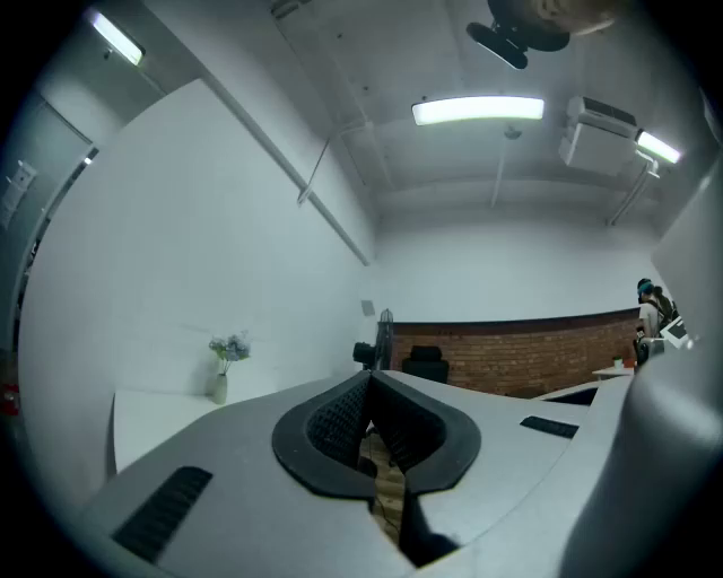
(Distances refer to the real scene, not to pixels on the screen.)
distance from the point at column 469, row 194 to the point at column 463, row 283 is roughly 1.29 m
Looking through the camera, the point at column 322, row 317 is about 1.37 m away.
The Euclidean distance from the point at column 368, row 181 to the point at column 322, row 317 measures 1.89 m.
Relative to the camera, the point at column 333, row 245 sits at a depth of 1.55 m.
